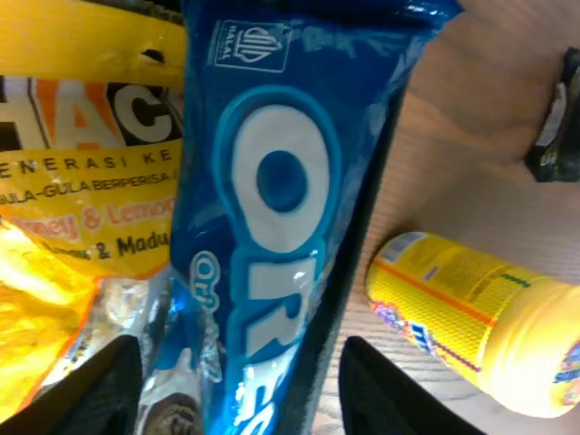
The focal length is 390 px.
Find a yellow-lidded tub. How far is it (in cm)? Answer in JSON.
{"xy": [515, 326], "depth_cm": 14.9}
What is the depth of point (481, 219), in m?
0.250
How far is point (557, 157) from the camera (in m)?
0.235
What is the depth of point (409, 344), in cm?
25.5
